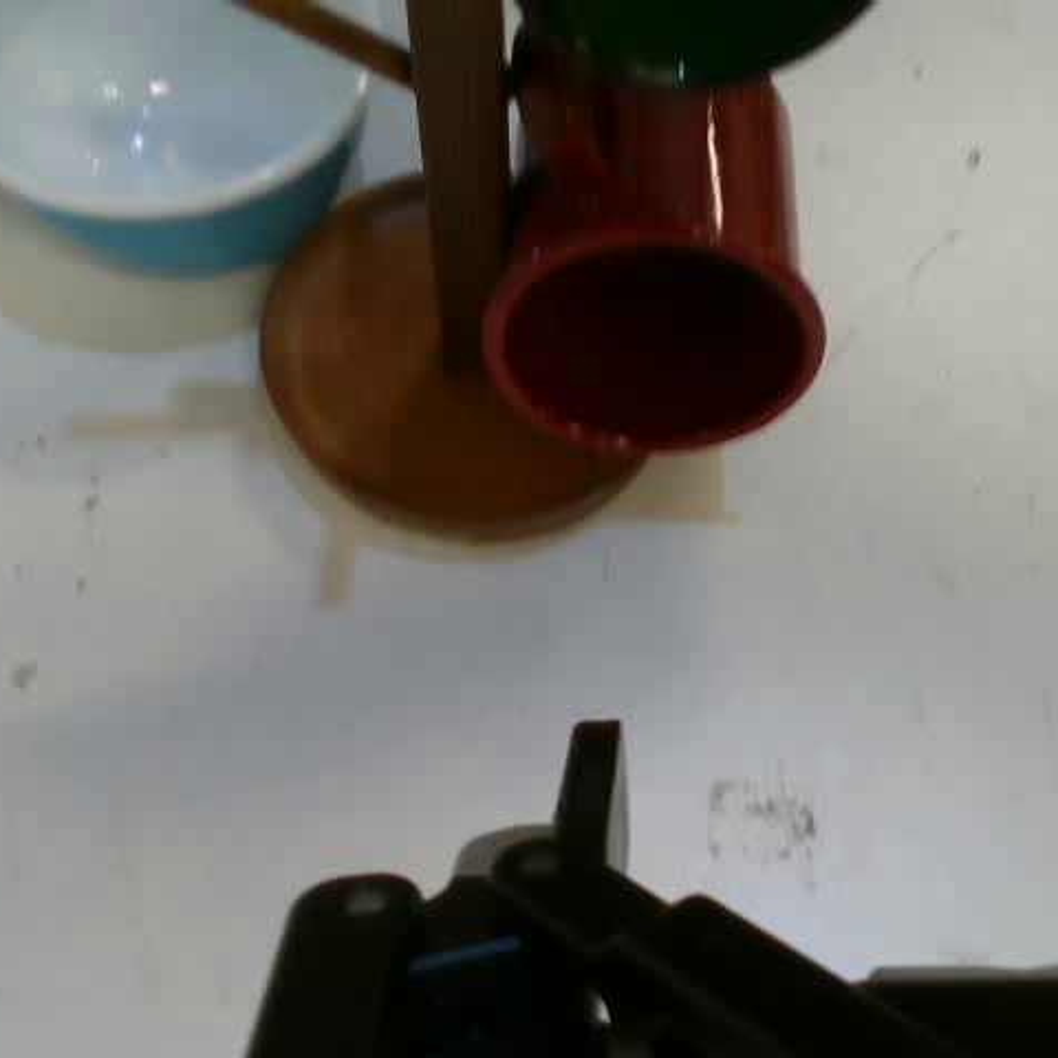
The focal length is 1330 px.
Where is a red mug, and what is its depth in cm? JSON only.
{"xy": [655, 320], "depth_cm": 44.3}
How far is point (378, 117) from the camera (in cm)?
52.4
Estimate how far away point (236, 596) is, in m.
0.431
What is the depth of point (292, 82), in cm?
50.8
